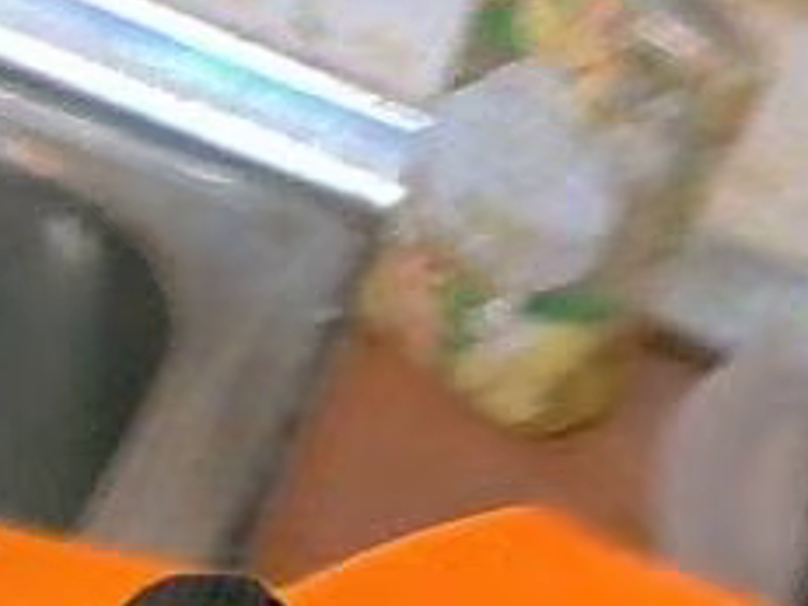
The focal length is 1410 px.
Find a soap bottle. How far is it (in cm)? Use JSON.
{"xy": [592, 110], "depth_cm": 37.2}
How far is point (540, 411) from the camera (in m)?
0.41
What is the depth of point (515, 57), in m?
0.38
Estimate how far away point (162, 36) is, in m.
0.49
